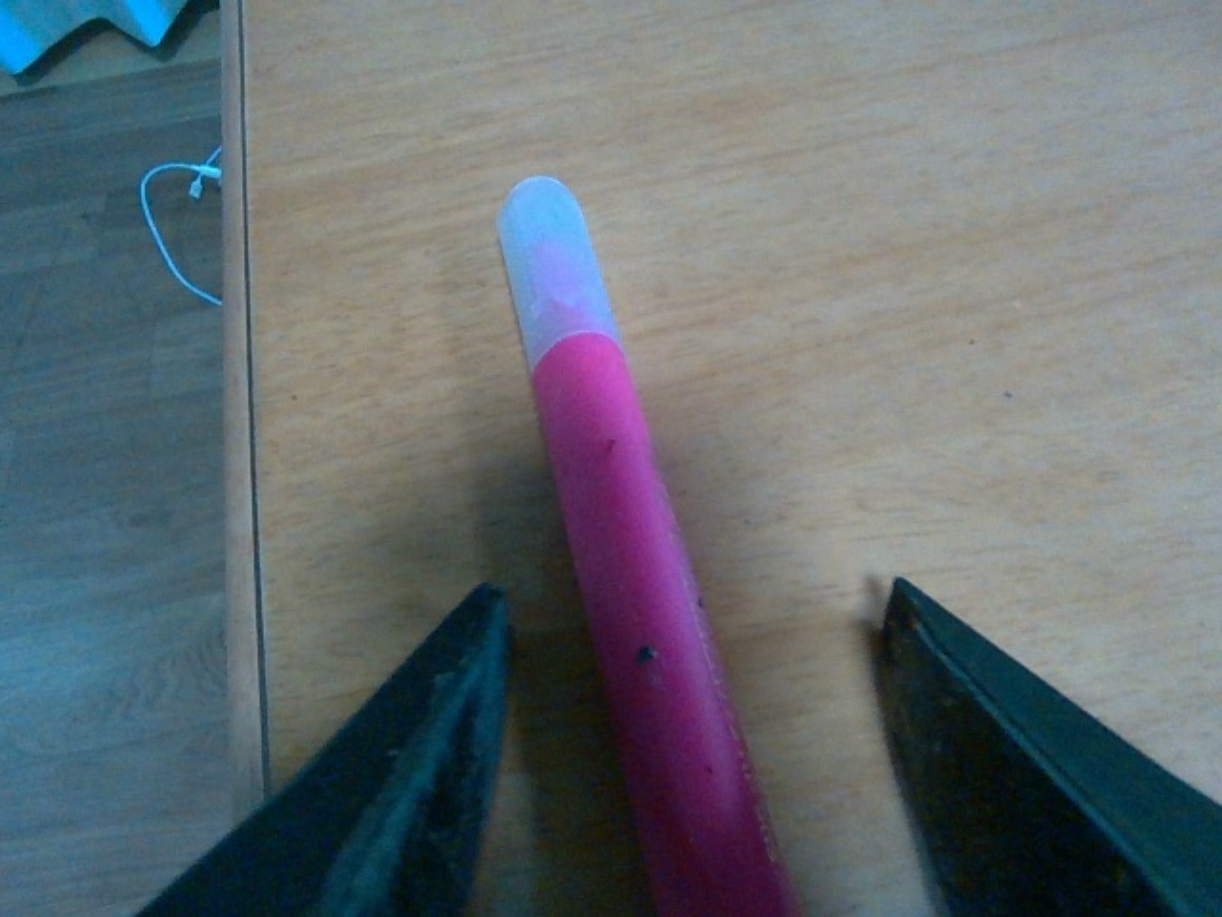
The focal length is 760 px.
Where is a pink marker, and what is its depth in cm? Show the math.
Position in the image: (611, 518)
Endpoints: (576, 573), (682, 541)
Apparent span = √((682 - 576)² + (573 - 541)²) = 111 px
Actual span ≈ 1.5 cm
Depth = focal length × actual span / apparent span = 760 × 1.5 / 111 = 10.3 cm
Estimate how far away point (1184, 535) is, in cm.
11.1
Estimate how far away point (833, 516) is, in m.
0.115
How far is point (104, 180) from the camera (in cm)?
89.5
